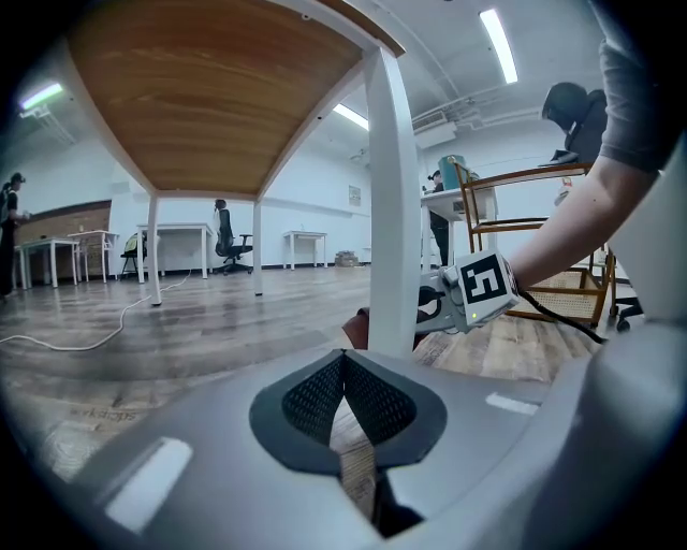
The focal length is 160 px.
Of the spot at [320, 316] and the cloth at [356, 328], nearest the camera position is the cloth at [356, 328].
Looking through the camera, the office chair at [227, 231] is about 84 inches away.
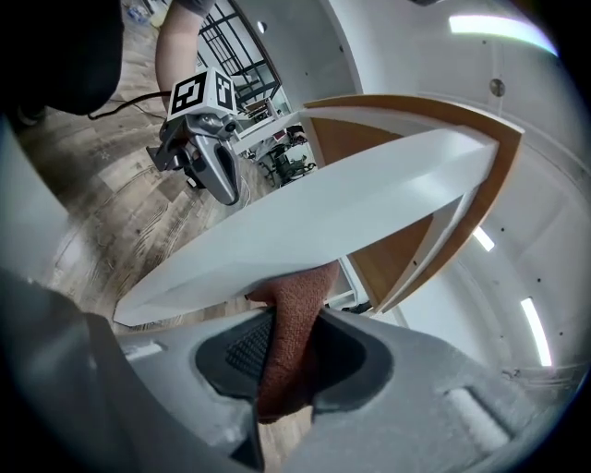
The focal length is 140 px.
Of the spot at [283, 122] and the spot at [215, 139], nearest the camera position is the spot at [215, 139].
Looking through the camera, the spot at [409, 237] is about 12 inches away.
